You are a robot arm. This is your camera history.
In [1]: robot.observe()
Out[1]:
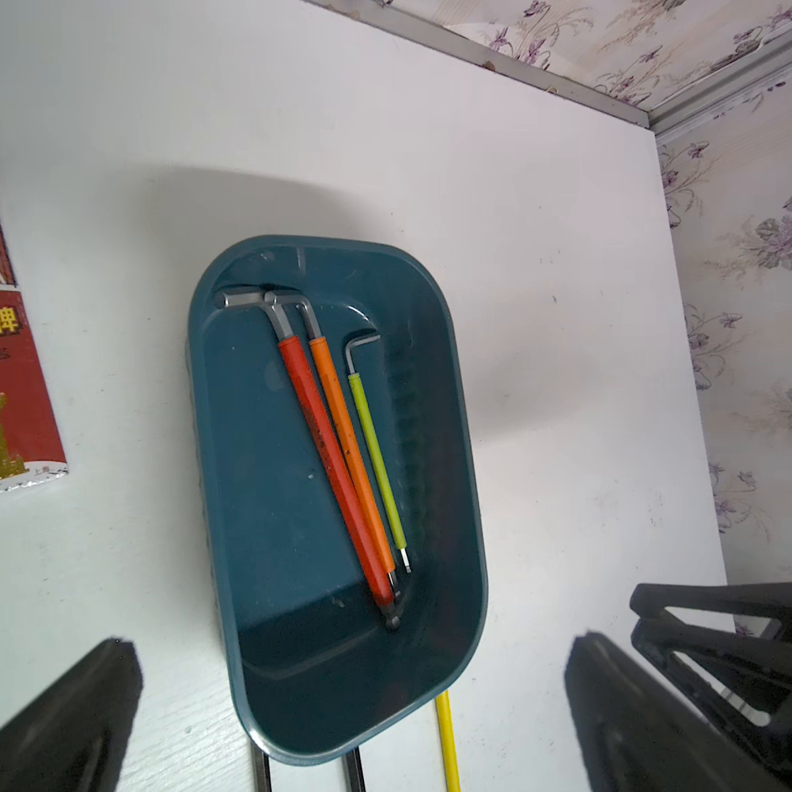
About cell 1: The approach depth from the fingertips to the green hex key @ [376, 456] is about 211 mm.
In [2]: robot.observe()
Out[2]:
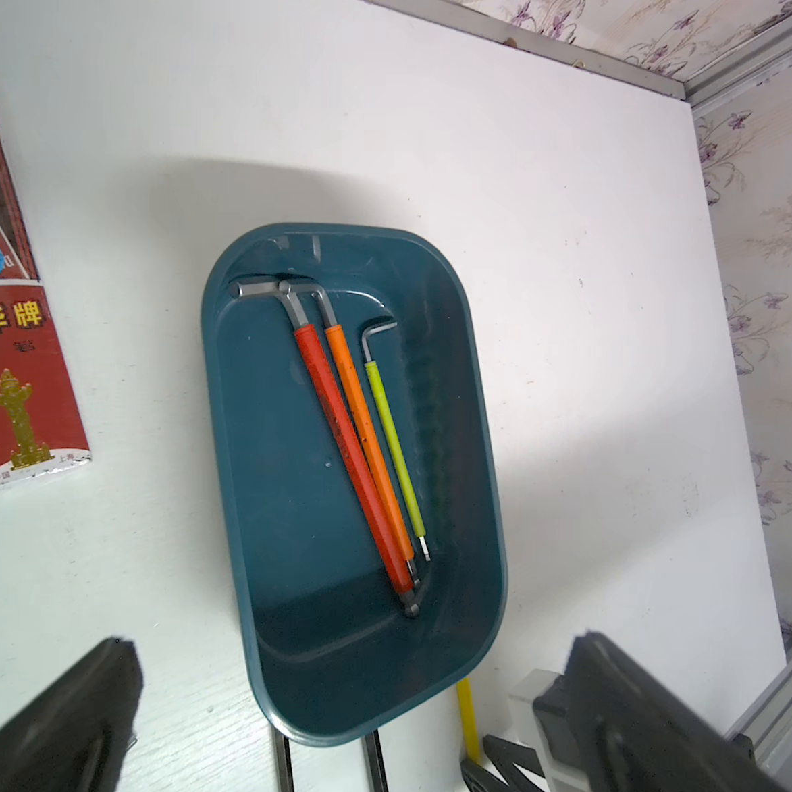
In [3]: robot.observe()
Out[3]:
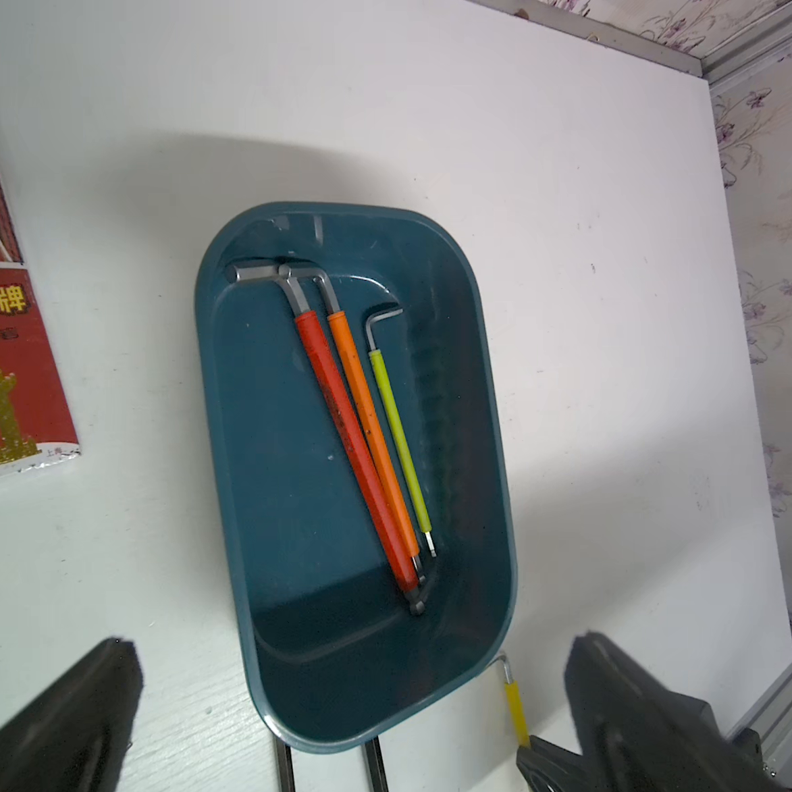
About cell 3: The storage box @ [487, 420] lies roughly 203 mm from the fingertips.
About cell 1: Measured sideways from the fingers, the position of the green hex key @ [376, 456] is 15 mm right.
